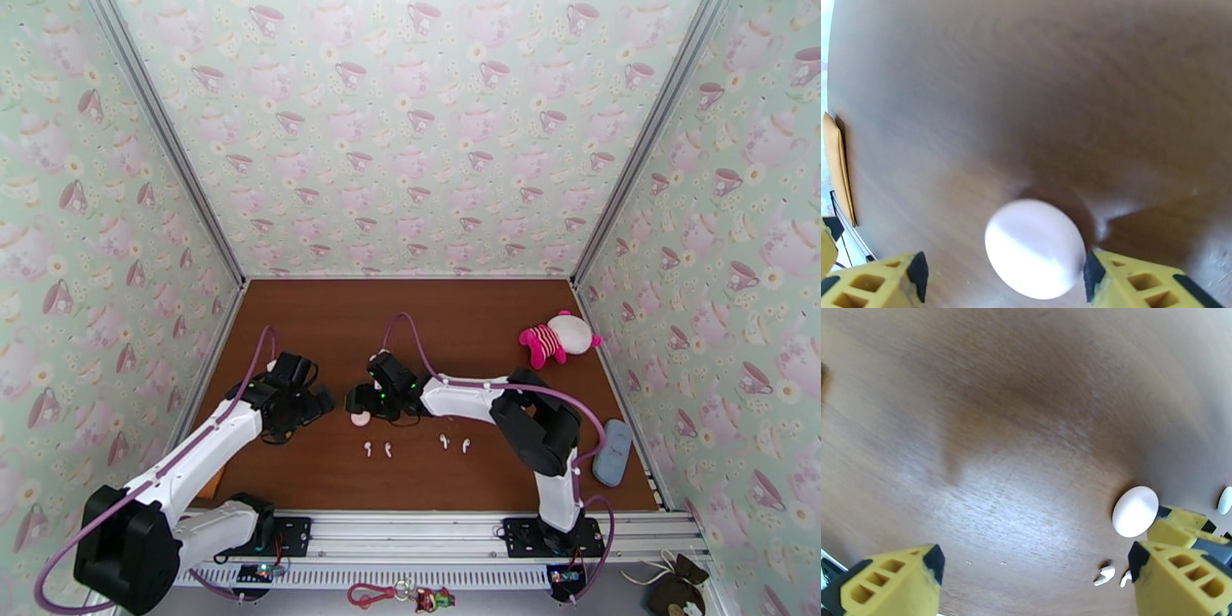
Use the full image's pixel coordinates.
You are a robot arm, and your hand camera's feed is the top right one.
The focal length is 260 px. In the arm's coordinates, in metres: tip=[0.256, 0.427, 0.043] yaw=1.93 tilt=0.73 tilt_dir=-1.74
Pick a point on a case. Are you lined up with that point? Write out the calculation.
Case: at (1034, 248)
Where the gripper would land if it went straight down: (1030, 255)
Offset right in the image ≈ 0.001 m
Offset up in the image ≈ 0.004 m
Image right, in the arm's axes = (cos(yaw), sin(yaw)) = (cos(1.93), sin(1.93)) = (-0.352, 0.936)
Image up, in the arm's axes = (-sin(yaw), cos(yaw)) = (-0.936, -0.352)
Move = offset right · image right + offset up · image up = 0.001 · (-0.352, 0.936) + 0.004 · (-0.936, -0.352) = (-0.004, 0.000) m
New position = tip + move = (0.256, 0.427) + (-0.004, 0.000) = (0.252, 0.427) m
Distance to move = √((-0.004)² + 0.000²) = 0.004 m
Lined up (within 0.02 m)? 0.004 < 0.02, so yes
